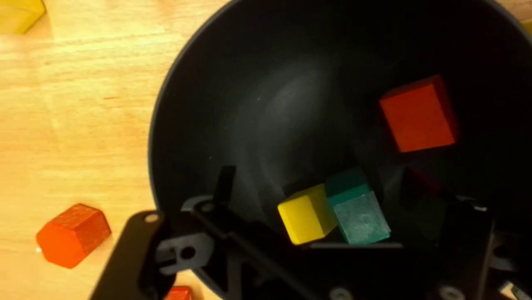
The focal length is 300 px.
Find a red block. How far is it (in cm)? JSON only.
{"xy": [416, 105], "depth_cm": 14.9}
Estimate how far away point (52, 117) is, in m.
0.219
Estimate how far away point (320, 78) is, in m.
0.180
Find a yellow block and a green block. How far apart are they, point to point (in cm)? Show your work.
Yellow block: at (307, 216), depth ≈ 17.1 cm
Green block: at (351, 199), depth ≈ 16.0 cm
Gap across the image ≈ 2.4 cm
Depth gap = 17.1 - 16.0 = 1.1 cm
Distance = √(gap across the image² + depth gap²) = √(2.4² + 1.1²) = 2.6 cm
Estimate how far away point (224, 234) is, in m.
0.094
